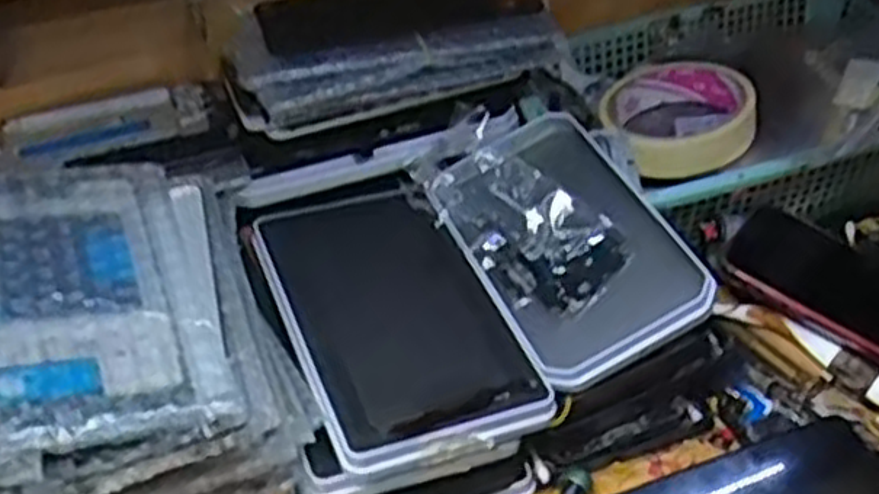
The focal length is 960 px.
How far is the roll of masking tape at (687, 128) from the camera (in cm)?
59.5
